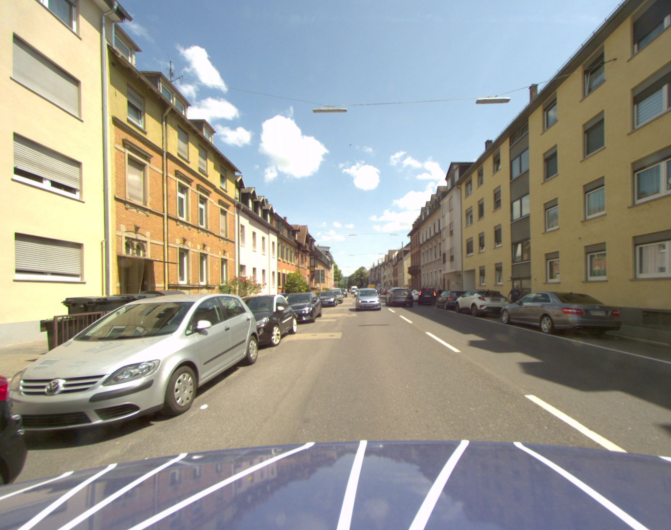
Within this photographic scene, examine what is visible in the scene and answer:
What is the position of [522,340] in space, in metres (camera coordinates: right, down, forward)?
(5.98, 2.41, 8.88)

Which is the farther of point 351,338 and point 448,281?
point 448,281

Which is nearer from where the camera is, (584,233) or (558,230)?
(584,233)

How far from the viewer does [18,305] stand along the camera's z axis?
9077 millimetres

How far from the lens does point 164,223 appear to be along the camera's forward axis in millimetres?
15118

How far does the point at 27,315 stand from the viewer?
9286mm

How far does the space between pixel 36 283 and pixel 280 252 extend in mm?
25859

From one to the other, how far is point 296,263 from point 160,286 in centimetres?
2846

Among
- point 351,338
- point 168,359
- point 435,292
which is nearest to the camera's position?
point 168,359

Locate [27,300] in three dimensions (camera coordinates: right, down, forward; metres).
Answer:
(-8.59, 1.05, 9.30)

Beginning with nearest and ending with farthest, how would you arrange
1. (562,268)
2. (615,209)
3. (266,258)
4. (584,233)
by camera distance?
(615,209) < (584,233) < (562,268) < (266,258)

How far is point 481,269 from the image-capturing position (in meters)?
24.2

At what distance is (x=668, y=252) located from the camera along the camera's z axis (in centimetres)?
910

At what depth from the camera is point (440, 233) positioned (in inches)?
1379

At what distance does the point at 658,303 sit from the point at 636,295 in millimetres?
856

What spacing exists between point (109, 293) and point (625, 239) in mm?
19613

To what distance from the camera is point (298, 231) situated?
44.8 metres

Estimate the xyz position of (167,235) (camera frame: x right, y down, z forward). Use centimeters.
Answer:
(-788, -132, 1536)

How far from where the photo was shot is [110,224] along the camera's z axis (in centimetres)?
1227

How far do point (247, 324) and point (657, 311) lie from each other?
43.3 feet

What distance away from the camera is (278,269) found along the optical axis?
33642 mm

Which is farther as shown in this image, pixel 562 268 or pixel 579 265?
pixel 562 268

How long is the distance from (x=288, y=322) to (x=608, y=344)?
10.2 metres
